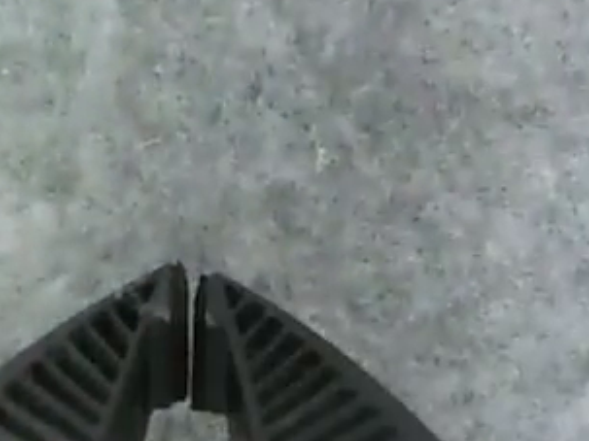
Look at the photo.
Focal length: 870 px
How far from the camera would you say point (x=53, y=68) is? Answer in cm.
14.5 centimeters.

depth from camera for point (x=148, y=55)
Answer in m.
0.148 meters.

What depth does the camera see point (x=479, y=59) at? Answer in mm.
159 millimeters.

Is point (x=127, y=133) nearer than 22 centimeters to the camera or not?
Yep.

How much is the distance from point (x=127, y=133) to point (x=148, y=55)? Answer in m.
0.014 meters.

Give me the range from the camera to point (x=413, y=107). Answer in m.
0.156 meters.

